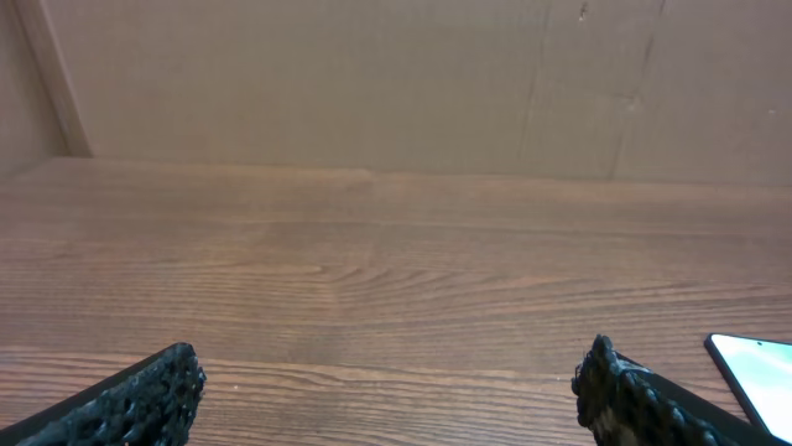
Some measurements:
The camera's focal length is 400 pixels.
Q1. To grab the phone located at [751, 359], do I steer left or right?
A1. right

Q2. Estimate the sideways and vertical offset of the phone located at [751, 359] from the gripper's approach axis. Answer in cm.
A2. 27.3 right / 15.6 down

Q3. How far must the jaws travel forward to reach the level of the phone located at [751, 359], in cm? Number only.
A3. 15.8

